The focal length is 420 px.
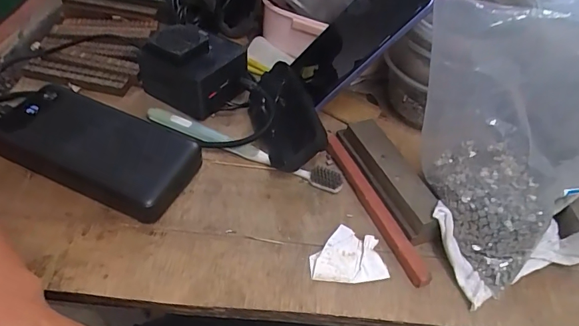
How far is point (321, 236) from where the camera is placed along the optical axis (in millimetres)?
319

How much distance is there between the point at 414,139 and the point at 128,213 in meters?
0.255

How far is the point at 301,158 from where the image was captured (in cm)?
34.0

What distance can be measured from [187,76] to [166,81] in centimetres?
3.2

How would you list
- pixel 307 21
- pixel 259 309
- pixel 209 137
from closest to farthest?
pixel 259 309
pixel 209 137
pixel 307 21

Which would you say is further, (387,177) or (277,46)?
(277,46)

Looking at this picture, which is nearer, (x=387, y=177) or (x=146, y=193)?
(x=146, y=193)

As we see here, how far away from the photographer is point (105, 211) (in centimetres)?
31.4

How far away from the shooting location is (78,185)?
32.1cm

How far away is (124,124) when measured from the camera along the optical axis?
33.8 centimetres

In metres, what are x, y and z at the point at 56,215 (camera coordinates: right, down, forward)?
(-0.168, 0.038, 0.305)

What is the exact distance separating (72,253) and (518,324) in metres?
0.307

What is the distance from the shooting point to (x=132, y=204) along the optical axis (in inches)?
11.94

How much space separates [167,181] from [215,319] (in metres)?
0.112

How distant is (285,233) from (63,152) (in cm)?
17.2

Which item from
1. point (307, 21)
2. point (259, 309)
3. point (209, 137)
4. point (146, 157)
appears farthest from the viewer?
point (307, 21)

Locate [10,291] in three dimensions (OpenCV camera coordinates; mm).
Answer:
(-152, 70, 231)

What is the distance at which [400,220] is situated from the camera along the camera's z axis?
12.46 inches

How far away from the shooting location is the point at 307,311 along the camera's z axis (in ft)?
0.910

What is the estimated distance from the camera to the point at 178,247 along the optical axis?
0.984ft

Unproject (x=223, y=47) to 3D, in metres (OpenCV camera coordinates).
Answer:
(-0.061, -0.107, 0.392)

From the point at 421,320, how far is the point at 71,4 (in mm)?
478
